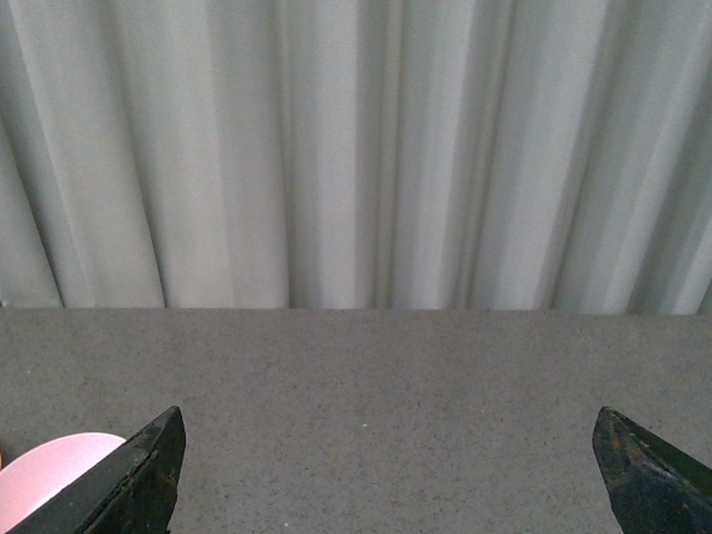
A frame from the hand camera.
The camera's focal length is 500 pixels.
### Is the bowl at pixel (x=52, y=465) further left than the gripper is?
Yes

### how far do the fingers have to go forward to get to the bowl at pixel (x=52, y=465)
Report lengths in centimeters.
21.4 centimeters

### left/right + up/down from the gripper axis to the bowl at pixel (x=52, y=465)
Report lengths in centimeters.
Left: 24.6 centimeters; down: 25.0 centimeters

